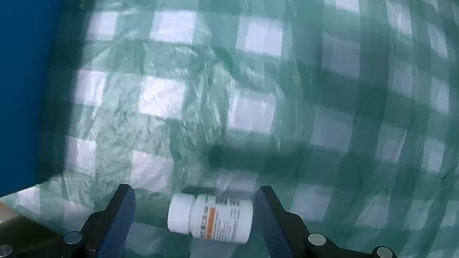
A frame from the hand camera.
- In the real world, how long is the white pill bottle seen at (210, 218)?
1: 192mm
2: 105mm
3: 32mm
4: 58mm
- 4
